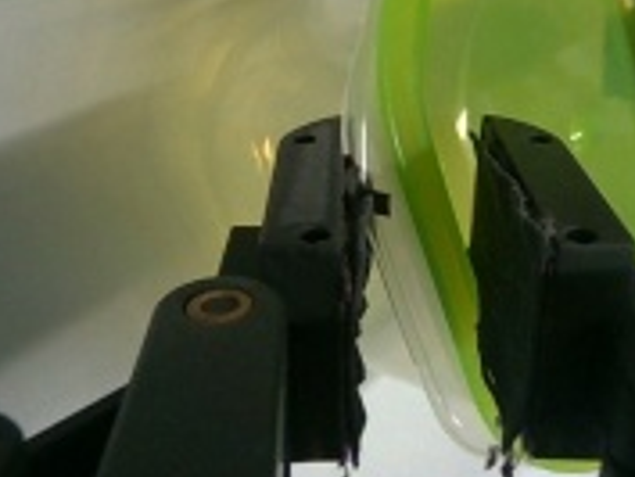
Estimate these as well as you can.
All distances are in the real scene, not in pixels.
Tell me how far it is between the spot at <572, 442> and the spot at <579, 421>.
0.1 in
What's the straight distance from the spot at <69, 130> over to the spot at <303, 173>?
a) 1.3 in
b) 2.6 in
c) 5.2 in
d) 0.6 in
b
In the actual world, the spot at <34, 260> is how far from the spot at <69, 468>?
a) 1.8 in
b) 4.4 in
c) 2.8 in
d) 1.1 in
c
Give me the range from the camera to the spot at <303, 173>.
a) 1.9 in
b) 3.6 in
b
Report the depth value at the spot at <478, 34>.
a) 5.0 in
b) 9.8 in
a
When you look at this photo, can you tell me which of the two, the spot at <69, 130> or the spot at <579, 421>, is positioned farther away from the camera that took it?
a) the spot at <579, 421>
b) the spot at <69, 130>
b
